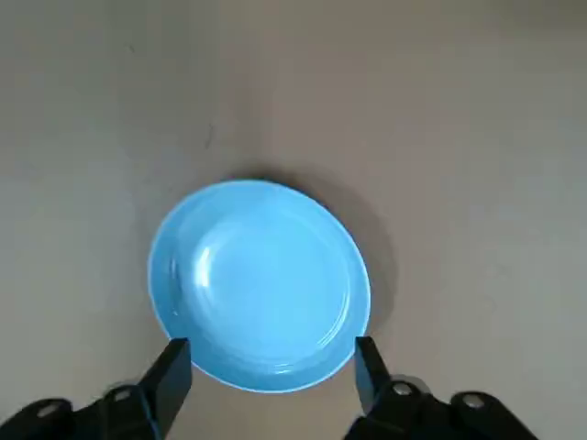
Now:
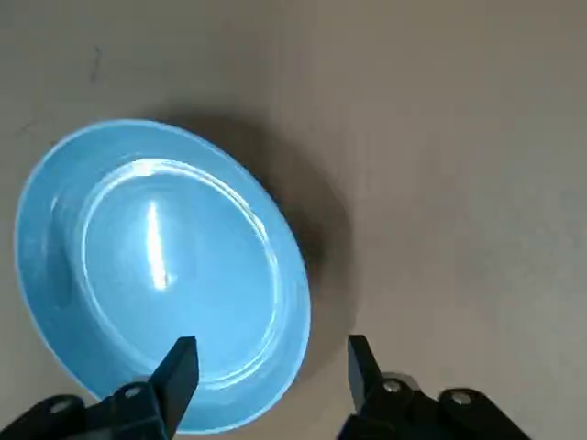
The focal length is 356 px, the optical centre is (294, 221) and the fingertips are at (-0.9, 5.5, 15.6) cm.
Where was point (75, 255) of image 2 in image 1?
[186, 271]
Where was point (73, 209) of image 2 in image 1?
[190, 240]
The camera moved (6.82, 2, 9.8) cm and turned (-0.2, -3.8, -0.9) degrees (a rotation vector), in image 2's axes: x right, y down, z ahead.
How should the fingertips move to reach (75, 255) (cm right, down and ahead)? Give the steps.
Same point in image 1: (186, 271)
Lens distortion: small
Corrected for the turn = (186, 271) rotated by (0.2, 3.8, 0.9) degrees = (211, 267)
Disparity in x = 211 − 75 = 136 px
Pixels from centre = 211 − 294 = -83 px
Depth = (focal length × move right − pixels from centre × move ahead) ÷ disparity = (356 × 6.82 − (-83) × 9.8) ÷ 136 = (2427.92 − (-813.4)) ÷ 136 = 3241.32 ÷ 136 = 23.8 cm
Right of the camera ≈ -14.8 cm
Down from the camera ≈ 2.3 cm
Offset = (right, down, depth) − fingertips = (-14.8, 2.3, 23.8) − (-0.9, 5.5, 15.6) = (-13.9, -3.2, 8.2) cm
Would closing now pinch that exact spot? no
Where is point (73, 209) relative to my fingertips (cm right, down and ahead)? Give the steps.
Same point in image 1: (190, 240)
Lens distortion: small
Corrected for the turn = (190, 240) rotated by (0.2, 3.8, 0.9) degrees = (215, 237)
Disparity in x = 215 − 73 = 142 px
Pixels from centre = 215 − 294 = -79 px
Depth = (focal length × move right − pixels from centre × move ahead) ÷ disparity = (356 × 6.82 − (-79) × 9.8) ÷ 142 = (2427.92 − (-774.2)) ÷ 142 = 3202.12 ÷ 142 = 22.6 cm
Right of the camera = (x − centre x) × depth ÷ focal length = (73 − 294) × 22.6 ÷ 356 = -14.0 cm
Down from the camera = (y − centre y) × depth ÷ focal length = (209 − 221) × 22.6 ÷ 356 = -0.8 cm
Offset = (right, down, depth) − fingertips = (-14.0, -0.8, 22.6) − (-0.9, 5.5, 15.6) = (-13.1, -6.3, 7.0) cm
Would closing now pinch that exact spot? no
